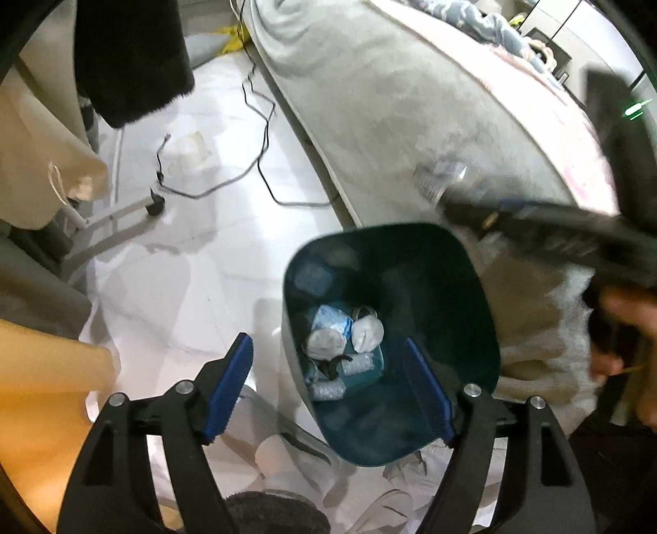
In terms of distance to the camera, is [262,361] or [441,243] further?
[262,361]

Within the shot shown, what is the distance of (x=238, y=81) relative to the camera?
2.294ft

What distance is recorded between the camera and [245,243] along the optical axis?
1.671 feet

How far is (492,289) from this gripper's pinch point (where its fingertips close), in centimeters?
21.5

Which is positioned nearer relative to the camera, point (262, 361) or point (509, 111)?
point (509, 111)

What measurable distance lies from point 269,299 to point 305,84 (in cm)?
48.9

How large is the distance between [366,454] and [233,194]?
55.5cm

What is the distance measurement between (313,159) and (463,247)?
49.3 cm

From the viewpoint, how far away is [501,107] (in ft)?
0.597

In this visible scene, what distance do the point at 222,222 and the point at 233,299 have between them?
17.4cm

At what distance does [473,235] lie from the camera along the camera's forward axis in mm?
138

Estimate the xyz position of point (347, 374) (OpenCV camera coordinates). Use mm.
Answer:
(39, 191, 449)

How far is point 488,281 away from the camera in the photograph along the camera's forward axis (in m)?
0.242

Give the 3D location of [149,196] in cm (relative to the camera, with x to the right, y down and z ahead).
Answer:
(-37.4, -16.0, 42.0)

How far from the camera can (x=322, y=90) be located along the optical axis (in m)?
0.416

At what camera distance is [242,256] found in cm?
49.9

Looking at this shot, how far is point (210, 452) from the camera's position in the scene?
364 millimetres

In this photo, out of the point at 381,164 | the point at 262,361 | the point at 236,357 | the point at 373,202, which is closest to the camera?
the point at 236,357

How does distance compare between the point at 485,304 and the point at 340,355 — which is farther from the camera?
the point at 340,355

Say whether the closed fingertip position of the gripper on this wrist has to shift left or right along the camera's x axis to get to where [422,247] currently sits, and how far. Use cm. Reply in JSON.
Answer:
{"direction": "right", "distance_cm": 11.7}

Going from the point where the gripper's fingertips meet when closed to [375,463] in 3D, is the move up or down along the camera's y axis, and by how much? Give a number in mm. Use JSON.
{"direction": "down", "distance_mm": 129}

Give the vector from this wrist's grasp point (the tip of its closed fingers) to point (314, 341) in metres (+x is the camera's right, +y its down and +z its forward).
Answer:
(-0.021, 0.087, 0.300)

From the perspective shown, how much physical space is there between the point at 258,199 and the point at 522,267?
525 millimetres

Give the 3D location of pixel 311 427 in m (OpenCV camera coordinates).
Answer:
(-0.031, 0.304, 0.428)

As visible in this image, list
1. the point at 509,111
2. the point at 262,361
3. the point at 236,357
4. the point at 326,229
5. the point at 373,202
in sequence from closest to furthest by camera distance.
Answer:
1. the point at 236,357
2. the point at 509,111
3. the point at 373,202
4. the point at 262,361
5. the point at 326,229

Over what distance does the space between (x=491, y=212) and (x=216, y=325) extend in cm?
46.6

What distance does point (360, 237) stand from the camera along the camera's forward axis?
0.250 m
